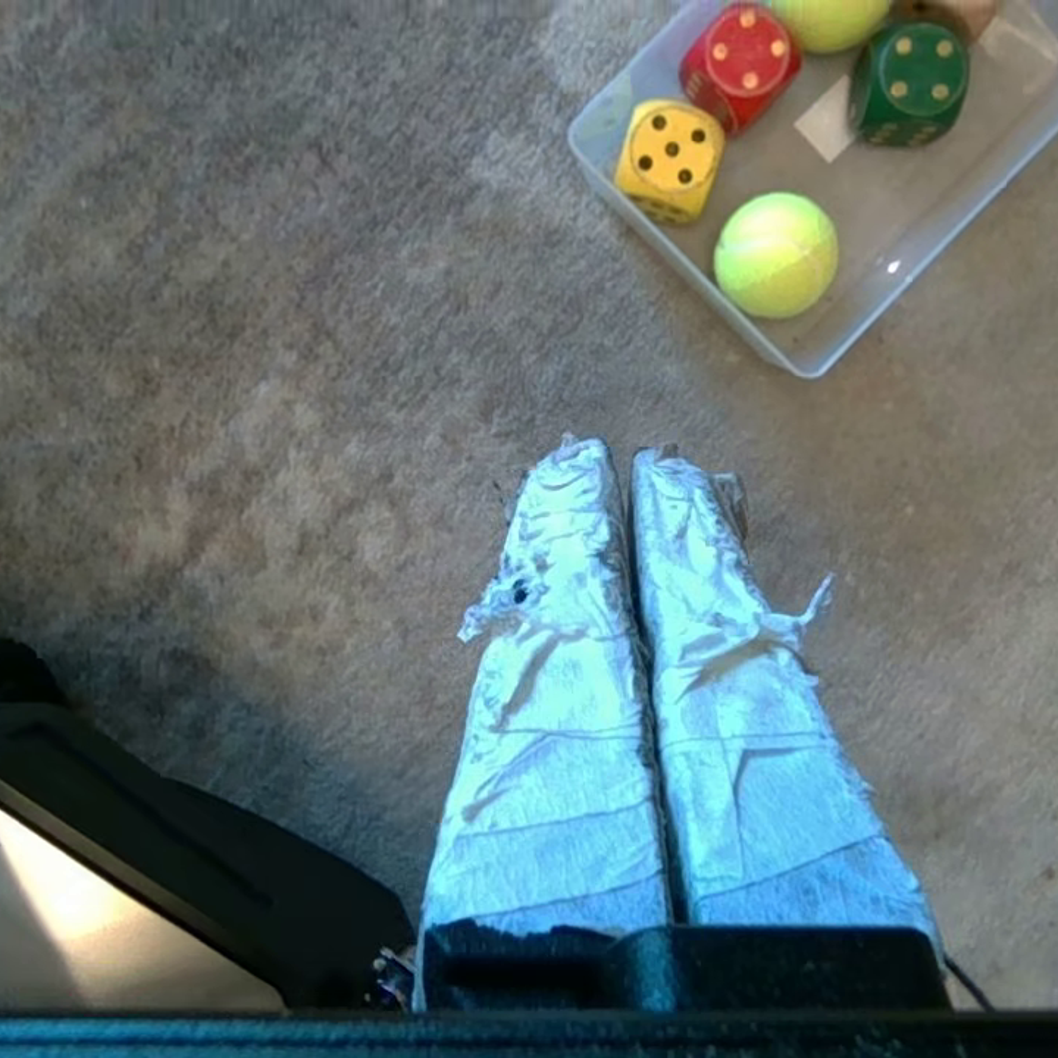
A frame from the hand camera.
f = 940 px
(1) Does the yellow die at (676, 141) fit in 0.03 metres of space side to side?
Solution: No
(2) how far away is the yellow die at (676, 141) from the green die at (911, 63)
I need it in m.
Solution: Roughly 0.127 metres in a straight line.
